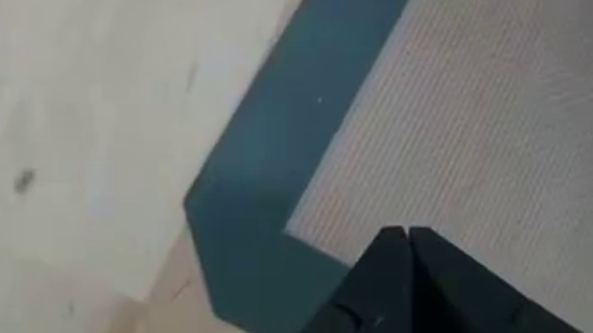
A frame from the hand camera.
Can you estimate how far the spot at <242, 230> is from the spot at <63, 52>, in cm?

It's about 6.4 centimetres.

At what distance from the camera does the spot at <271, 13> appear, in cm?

About 15.7 centimetres from the camera.

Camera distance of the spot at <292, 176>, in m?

The camera is 0.153 metres from the spot at <292, 176>.

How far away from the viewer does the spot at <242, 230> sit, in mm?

Close to 150 millimetres.

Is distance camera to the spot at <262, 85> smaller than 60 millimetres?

No

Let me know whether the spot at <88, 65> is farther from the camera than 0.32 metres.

No

